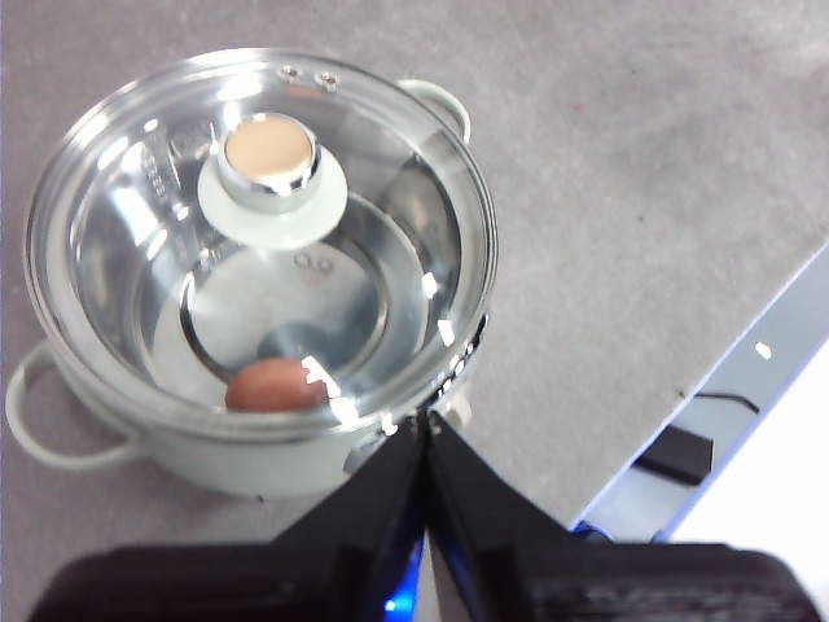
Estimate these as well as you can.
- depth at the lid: 268 millimeters
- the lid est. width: 241 millimeters
